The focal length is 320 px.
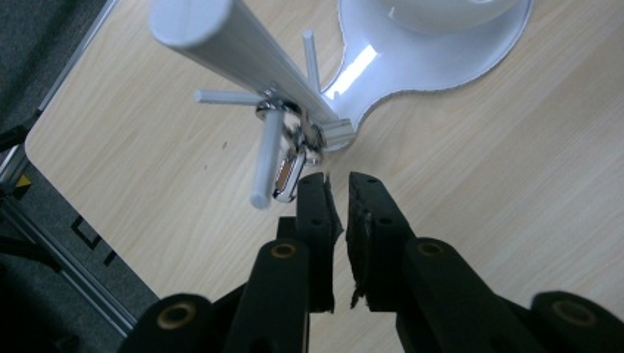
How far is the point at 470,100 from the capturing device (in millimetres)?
302

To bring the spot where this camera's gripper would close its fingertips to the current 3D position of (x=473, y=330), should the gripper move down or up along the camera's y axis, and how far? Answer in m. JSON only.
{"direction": "down", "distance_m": 0.017}

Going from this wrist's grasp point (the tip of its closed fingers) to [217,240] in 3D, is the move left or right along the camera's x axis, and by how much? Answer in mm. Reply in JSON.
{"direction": "left", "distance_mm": 115}

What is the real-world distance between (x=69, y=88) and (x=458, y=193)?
453 millimetres

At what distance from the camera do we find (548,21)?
28.7cm

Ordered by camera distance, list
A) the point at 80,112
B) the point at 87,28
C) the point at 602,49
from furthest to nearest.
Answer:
the point at 87,28
the point at 80,112
the point at 602,49

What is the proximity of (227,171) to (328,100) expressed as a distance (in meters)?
0.13

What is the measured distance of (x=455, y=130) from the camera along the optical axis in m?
0.30

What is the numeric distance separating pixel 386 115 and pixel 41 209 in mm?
1292

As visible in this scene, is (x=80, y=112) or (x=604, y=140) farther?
(x=80, y=112)

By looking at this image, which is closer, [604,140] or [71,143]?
[604,140]

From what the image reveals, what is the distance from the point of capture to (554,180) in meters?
0.29

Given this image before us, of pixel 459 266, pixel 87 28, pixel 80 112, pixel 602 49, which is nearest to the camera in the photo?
pixel 459 266

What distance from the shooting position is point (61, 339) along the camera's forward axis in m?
1.12

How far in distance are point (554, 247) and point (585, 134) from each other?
10.7 centimetres

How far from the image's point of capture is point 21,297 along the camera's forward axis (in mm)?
1139

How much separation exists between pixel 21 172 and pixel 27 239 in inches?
9.01

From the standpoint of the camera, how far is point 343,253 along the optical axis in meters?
0.33

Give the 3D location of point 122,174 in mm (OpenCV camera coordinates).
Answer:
(-220, -3, 370)

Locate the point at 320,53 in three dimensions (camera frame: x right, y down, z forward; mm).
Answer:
(8, -125, 323)

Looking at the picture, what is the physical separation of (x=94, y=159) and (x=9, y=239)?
1.00 metres

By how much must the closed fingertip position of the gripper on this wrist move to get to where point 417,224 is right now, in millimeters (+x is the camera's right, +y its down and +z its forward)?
(94, 40, 203)

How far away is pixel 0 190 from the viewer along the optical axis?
1.08m

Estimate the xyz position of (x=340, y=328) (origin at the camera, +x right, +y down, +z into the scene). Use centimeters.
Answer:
(3.0, 16.1, 33.6)

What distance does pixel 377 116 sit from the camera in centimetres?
31.7

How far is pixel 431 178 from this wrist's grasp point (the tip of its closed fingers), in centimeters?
22.5

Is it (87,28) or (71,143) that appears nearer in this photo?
(71,143)
